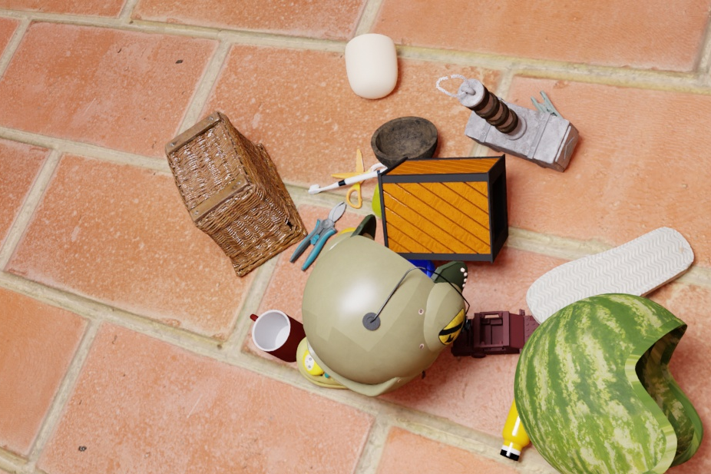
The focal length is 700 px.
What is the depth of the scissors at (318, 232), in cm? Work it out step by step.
Opposite edges: (340, 202), (293, 263)
Real size parallel to the image plane ≈ 14.4 cm
Size in pixels = sqrt((340 - 293)^2 + (263 - 202)^2) = 77 px
Depth = focal length * real size / size in pixels = 700 * 14.4 / 77 = 130.9 cm
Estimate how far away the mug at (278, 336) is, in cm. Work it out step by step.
Opposite edges: (251, 336), (305, 336)
Real size parallel to the image plane ≈ 9.4 cm
Size in pixels = 305 - 251 = 54 px
Depth = focal length * real size / size in pixels = 700 * 9.4 / 54 = 121.9 cm
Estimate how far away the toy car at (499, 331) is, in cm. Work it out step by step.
Opposite edges: (451, 351), (538, 323)
Real size parallel to the image plane ≈ 14.3 cm
Size in pixels = sqrt((538 - 451)^2 + (351 - 323)^2) = 91 px
Depth = focal length * real size / size in pixels = 700 * 14.3 / 91 = 110.0 cm
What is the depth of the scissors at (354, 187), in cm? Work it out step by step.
Opposite edges: (358, 148), (354, 208)
Real size parallel to the image plane ≈ 11.3 cm
Size in pixels = sqrt((358 - 354)^2 + (208 - 148)^2) = 60 px
Depth = focal length * real size / size in pixels = 700 * 11.3 / 60 = 131.8 cm
